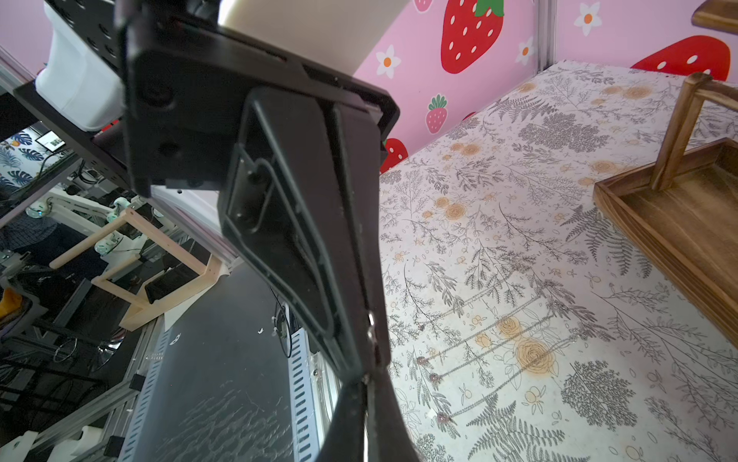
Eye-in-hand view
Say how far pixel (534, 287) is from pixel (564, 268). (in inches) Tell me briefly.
~1.9 inches
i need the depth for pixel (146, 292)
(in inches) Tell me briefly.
It's 28.1 inches away.
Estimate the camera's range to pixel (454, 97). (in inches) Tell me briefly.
I'd estimate 28.1 inches.
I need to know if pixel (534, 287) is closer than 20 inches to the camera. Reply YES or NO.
YES
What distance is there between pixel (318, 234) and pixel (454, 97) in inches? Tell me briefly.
Looks like 30.1 inches.
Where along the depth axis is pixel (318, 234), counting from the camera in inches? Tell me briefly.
Approximately 3.0 inches.
